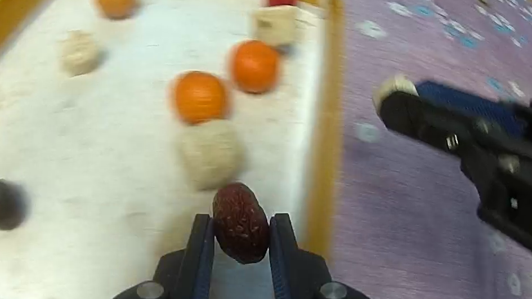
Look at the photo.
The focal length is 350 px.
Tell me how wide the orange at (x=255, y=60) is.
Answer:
3.1 cm
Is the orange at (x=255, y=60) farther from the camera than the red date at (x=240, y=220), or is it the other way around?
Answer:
the orange
